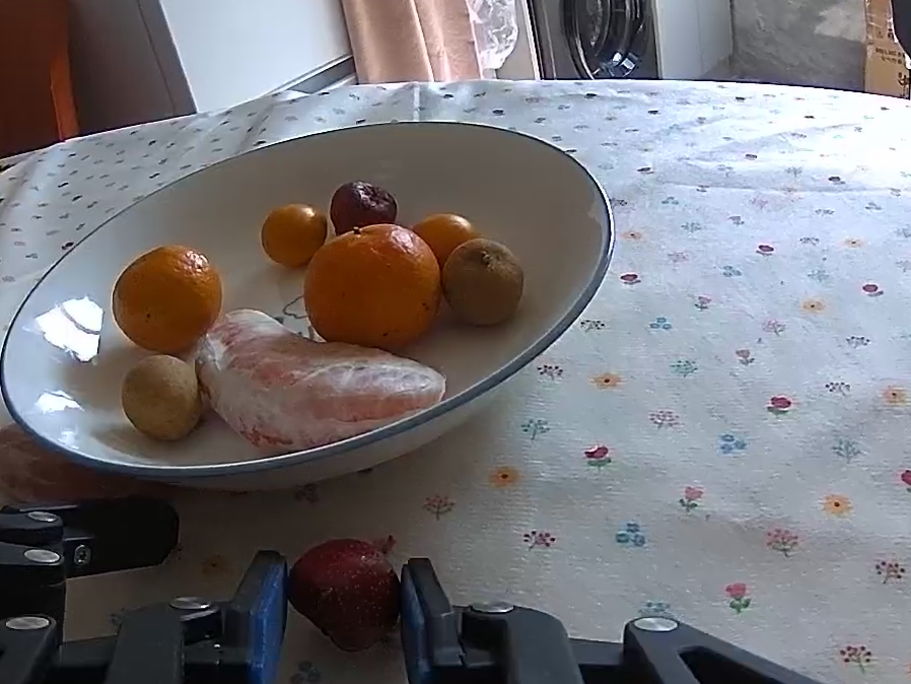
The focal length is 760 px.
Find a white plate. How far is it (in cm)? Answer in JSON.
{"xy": [571, 184], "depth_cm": 23.8}
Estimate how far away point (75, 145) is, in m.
0.580
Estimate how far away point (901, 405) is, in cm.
17.3
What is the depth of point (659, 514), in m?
0.173
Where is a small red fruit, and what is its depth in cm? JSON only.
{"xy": [347, 592], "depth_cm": 12.8}
